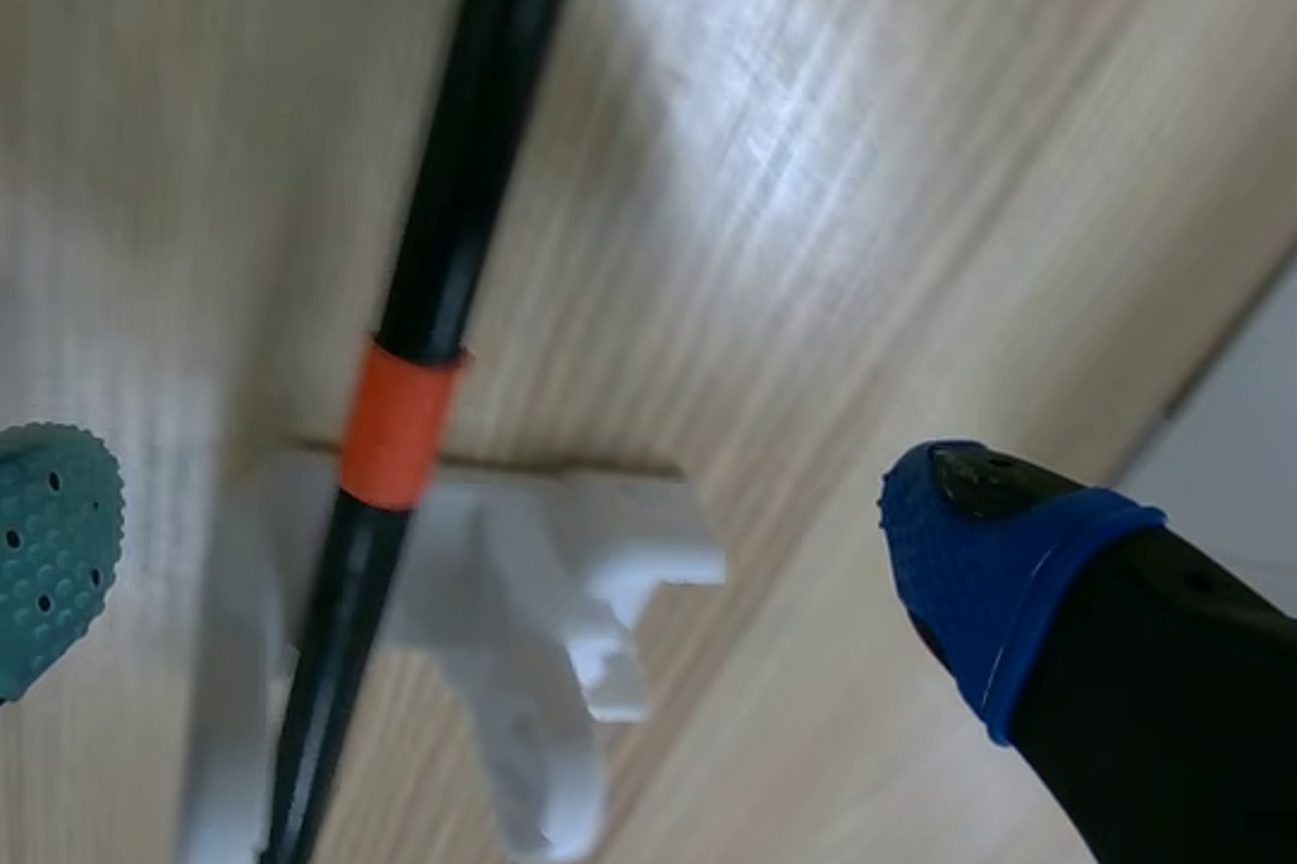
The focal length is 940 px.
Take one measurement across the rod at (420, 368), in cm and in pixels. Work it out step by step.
Physical size ≈ 1.1 cm
Edge pixels: (368, 354), (453, 378)
Size in pixels = √((453 - 368)² + (378 - 354)²) = 88 px
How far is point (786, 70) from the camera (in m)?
0.13
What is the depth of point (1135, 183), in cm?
15.7
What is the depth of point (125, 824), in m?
0.21
